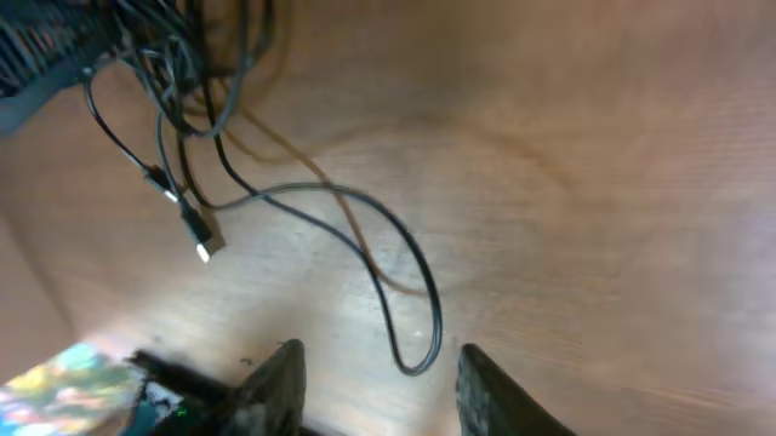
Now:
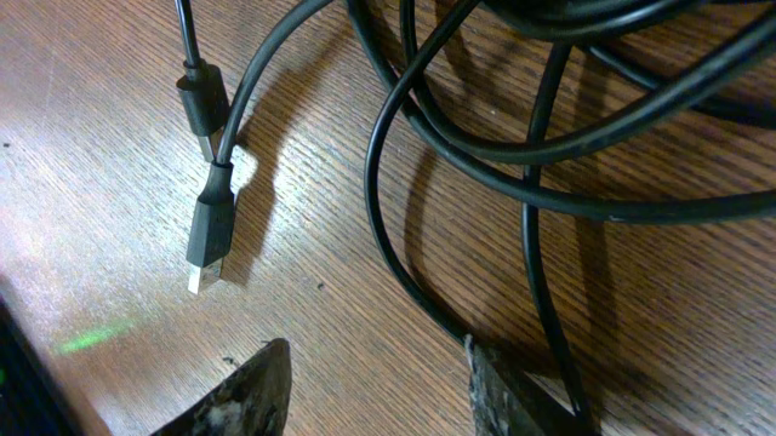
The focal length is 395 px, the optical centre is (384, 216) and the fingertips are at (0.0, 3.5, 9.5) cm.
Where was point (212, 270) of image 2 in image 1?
[209, 245]
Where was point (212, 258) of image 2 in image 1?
[204, 239]
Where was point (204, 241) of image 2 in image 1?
[193, 233]
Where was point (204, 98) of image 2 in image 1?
[155, 178]
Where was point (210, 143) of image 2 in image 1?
[170, 194]
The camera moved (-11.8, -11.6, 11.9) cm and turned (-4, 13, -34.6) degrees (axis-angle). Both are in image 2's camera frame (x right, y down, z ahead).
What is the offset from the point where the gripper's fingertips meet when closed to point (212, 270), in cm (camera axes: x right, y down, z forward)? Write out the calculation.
In image 1: (209, 245)
Lens distortion: small
With the camera's turn undone = (209, 245) rotated by (4, -13, 34.6) degrees = (118, 72)
Disparity in y = 72 − 270 = -198 px
Pixels from centre = 72 − 216 = -144 px
Depth = (focal length × move down − pixels from centre × move ahead) ÷ disparity = (395 × (-11.6) − (-144) × 11.9) ÷ (-198) = (-4582 − (-1713.6)) ÷ (-198) = -2868.4 ÷ (-198) = 14.5 cm
Right of the camera = (x − centre x) × depth ÷ focal length = (212 − 384) × 14.5 ÷ 395 = -6.3 cm
Down from the camera = (y − centre y) × depth ÷ focal length = (270 − 216) × 14.5 ÷ 395 = 2.0 cm
From the fingertips = (right, down, depth) − fingertips = (-6.3, 2.0, 14.5) − (0.0, 3.5, 9.5) = (-6.3, -1.5, 5.0) cm
Between the fingers? no
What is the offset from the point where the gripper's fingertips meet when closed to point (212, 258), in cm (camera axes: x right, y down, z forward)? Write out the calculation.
In image 1: (204, 239)
Lens distortion: small
With the camera's turn undone = (204, 239) rotated by (4, -13, 34.6) degrees = (116, 63)
Disparity in y = 63 − 258 = -195 px
Pixels from centre = 63 − 216 = -153 px
Depth = (focal length × move down − pixels from centre × move ahead) ÷ disparity = (395 × (-11.6) − (-153) × 11.9) ÷ (-195) = (-4582 − (-1820.7)) ÷ (-195) = -2761.3 ÷ (-195) = 14.2 cm
Right of the camera = (x − centre x) × depth ÷ focal length = (212 − 384) × 14.2 ÷ 395 = -6.2 cm
Down from the camera = (y − centre y) × depth ÷ focal length = (258 − 216) × 14.2 ÷ 395 = 1.5 cm
From the fingertips = (right, down, depth) − fingertips = (-6.2, 1.5, 14.2) − (0.0, 3.5, 9.5) = (-6.2, -2.0, 4.7) cm
Between the fingers? no
